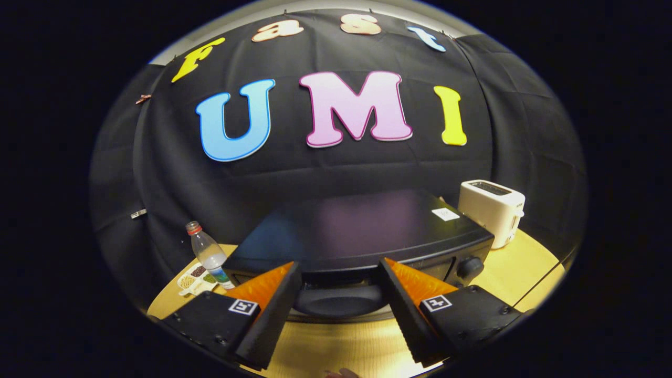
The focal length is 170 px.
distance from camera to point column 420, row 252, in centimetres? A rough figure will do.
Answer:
About 14 cm.
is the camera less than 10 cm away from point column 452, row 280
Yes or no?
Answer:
no
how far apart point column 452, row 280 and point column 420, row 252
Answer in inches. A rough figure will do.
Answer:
roughly 3 in
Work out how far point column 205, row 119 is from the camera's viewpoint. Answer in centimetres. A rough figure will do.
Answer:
I'd say 42 cm.
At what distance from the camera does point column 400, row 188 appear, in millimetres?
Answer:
Roughly 584 mm.
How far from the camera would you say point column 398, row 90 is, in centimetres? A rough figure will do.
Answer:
Roughly 47 cm from the viewpoint.
